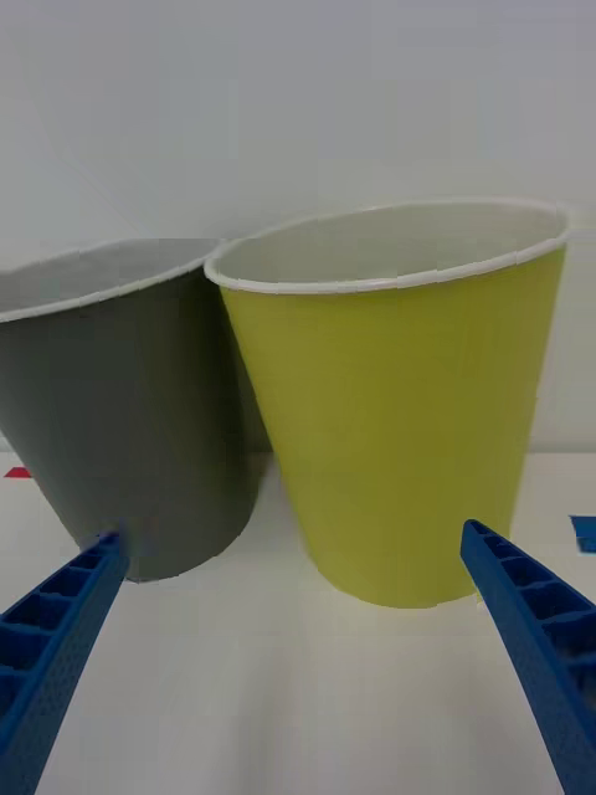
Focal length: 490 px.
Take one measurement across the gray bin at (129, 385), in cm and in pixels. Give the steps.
True span ≈ 28.1 cm
Edge pixels: (94, 249), (147, 579)
Apparent span = sqrt((147 - 94)^2 + (579 - 249)^2) = 334 px
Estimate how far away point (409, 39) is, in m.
0.31
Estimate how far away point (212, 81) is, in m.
0.36
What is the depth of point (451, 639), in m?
0.30
